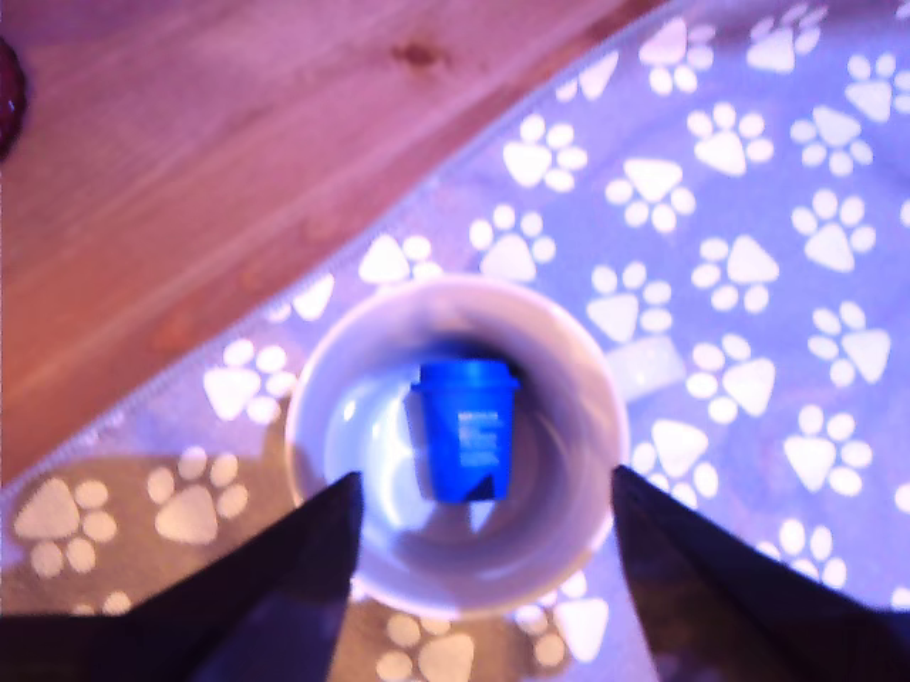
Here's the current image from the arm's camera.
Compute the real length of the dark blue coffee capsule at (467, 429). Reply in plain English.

Maybe 4.5 cm.

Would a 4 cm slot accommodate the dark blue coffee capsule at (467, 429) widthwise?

Yes.

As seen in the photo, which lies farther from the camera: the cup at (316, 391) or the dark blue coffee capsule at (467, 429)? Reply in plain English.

It's the dark blue coffee capsule.

